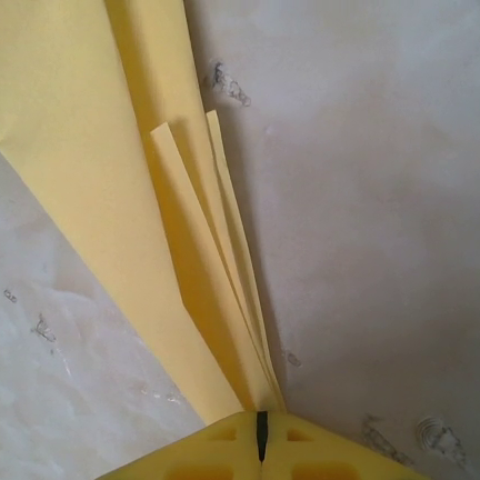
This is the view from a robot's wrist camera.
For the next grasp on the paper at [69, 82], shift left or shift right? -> To line up with the paper at [69, 82], the gripper must shift left.
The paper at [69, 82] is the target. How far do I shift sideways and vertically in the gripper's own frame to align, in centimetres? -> The sideways and vertical offset from the gripper's axis to the paper at [69, 82] is 4.5 centimetres to the left and 6.8 centimetres up.
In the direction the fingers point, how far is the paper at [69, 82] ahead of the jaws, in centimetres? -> Along the gripper's pointing direction, the paper at [69, 82] lies ahead of the fingertips by 4.1 centimetres.
